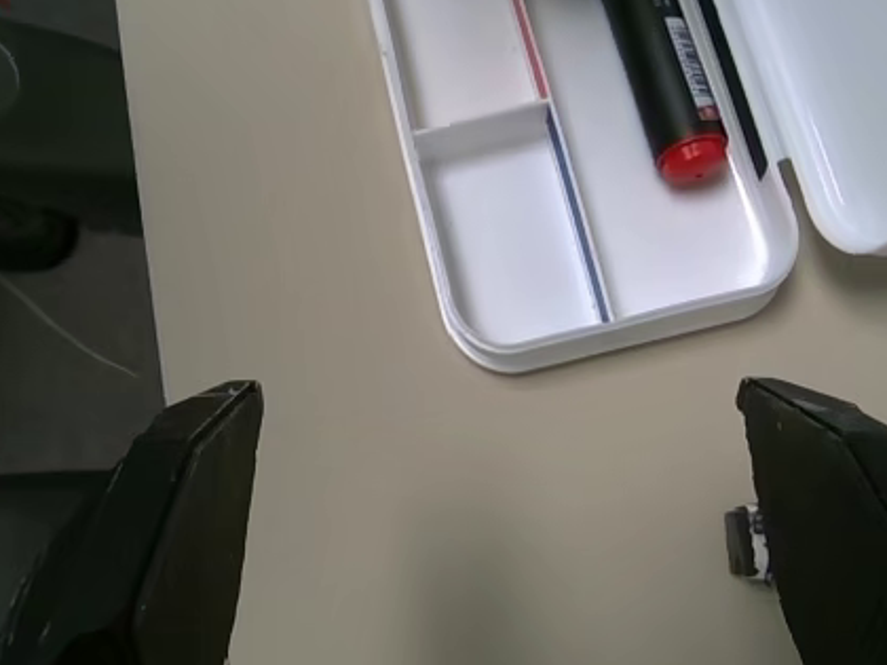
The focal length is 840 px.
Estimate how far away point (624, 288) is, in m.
0.206
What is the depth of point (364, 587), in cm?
19.8
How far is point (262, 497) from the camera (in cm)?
20.5
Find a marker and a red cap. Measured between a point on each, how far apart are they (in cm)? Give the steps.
Marker: at (668, 79), depth ≈ 20.6 cm
Red cap: at (691, 161), depth ≈ 20.4 cm
Difference in the image plane ≈ 2.2 cm
Depth difference = 20.6 - 20.4 = 0.2 cm
Distance = sqrt(difference in the image plane^2 + depth difference^2) = sqrt(2.2^2 + 0.2^2) = 2.2 cm
